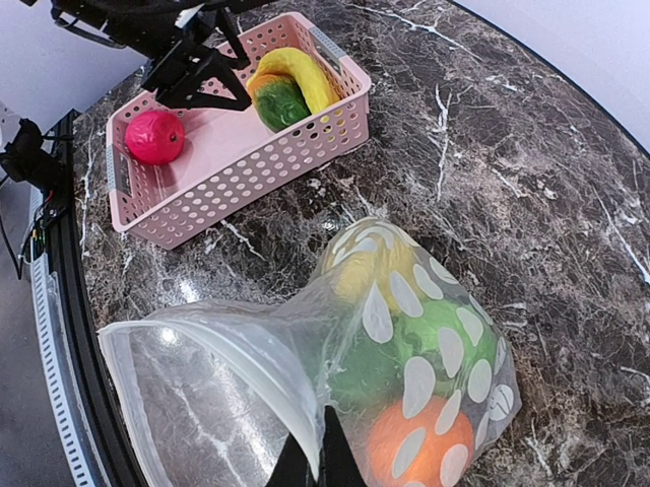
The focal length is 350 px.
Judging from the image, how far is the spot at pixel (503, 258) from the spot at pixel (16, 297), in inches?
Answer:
Around 27.7 inches.
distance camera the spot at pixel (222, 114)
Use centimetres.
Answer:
The depth is 44.9 centimetres.
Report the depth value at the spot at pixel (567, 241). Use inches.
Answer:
That's 11.2 inches.
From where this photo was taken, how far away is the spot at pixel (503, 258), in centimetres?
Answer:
It's roughly 29.7 centimetres from the lens.
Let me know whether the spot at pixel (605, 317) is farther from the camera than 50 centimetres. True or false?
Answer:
False.
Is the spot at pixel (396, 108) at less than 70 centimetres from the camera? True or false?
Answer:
True.
